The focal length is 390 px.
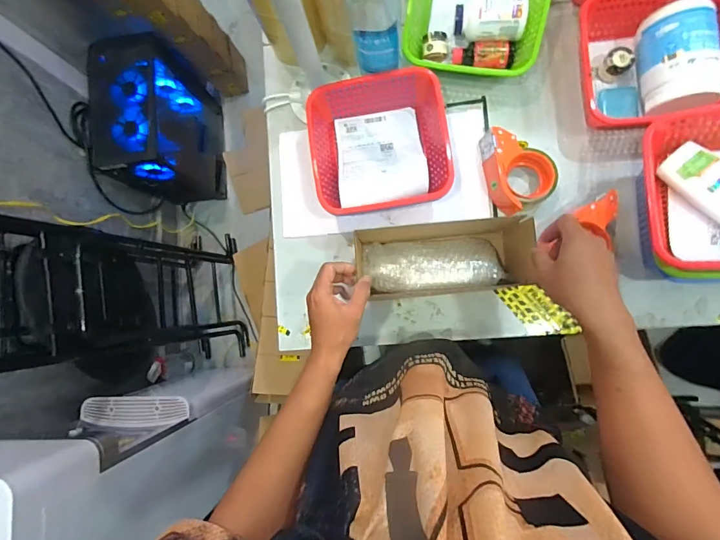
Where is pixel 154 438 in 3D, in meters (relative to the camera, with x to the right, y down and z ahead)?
(-0.431, 0.354, 0.821)

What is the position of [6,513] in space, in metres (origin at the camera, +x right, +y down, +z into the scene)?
(-0.470, 0.324, 0.522)

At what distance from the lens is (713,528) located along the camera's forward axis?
32.2cm

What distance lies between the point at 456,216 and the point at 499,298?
0.166m

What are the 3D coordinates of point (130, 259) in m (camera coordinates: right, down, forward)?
(-0.633, -0.029, 1.080)

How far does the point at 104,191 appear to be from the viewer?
4.024ft

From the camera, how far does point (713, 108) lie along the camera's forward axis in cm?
55.8

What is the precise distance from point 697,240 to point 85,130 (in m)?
1.504

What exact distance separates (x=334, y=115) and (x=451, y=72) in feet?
0.777

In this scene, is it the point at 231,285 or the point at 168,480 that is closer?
the point at 168,480

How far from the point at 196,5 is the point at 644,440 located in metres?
1.646

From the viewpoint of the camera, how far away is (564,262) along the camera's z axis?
45.2 centimetres

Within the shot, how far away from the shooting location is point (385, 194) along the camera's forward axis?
2.182 feet

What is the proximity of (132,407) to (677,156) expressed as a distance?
1222 mm

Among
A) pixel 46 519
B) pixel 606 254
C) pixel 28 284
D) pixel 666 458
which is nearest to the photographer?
pixel 666 458

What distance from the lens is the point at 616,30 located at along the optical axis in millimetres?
710

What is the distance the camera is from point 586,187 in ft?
2.318

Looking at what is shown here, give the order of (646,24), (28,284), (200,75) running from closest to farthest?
(646,24) < (28,284) < (200,75)

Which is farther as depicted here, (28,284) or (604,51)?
(28,284)

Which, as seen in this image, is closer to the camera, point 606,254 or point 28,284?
point 606,254

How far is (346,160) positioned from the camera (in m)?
0.703

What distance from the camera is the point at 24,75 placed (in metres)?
0.970

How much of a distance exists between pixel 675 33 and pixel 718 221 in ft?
0.997
